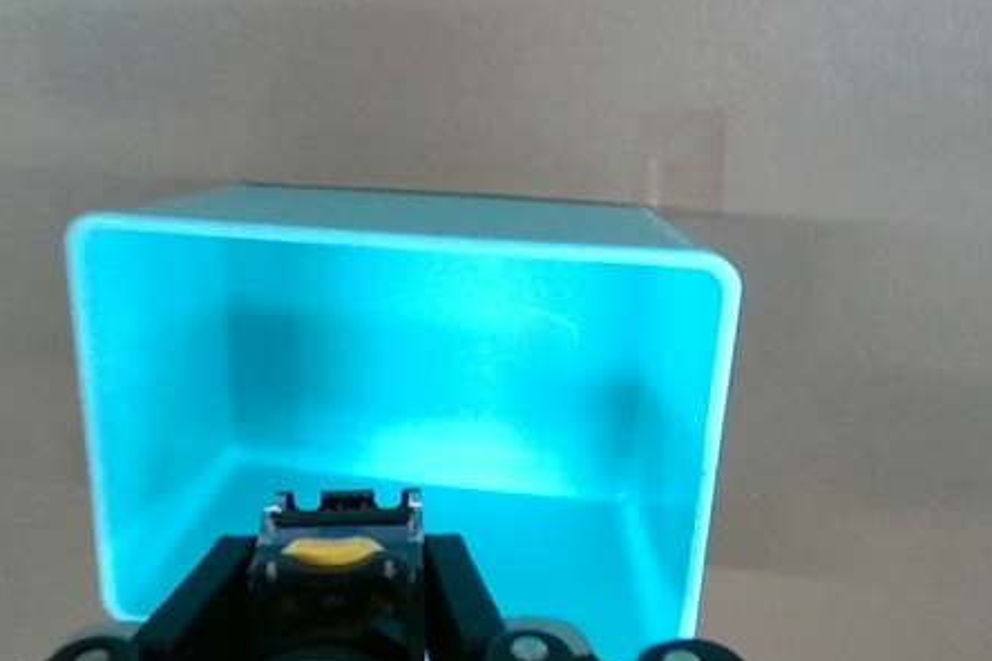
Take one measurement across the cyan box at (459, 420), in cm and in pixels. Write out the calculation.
True span ≈ 14.1 cm
Edge pixels: (80, 383), (718, 446)
Span in pixels = √((718 − 80)² + (446 − 383)²) = 641 px
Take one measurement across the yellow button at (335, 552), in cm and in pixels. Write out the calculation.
True span ≈ 1.6 cm
Edge pixels: (284, 555), (383, 551)
Span in pixels = √((383 − 284)² + (555 − 551)²) = 99 px
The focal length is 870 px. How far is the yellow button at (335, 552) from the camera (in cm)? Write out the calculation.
Depth = focal length × true span / span in pixels = 870 × 1.6 / 99 = 14.1 cm
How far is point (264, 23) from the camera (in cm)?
24.1
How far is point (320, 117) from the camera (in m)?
0.246
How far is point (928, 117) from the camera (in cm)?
21.9
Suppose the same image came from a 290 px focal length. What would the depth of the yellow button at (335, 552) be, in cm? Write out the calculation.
Depth = focal length × true span / span in pixels = 290 × 1.6 / 99 = 4.7 cm
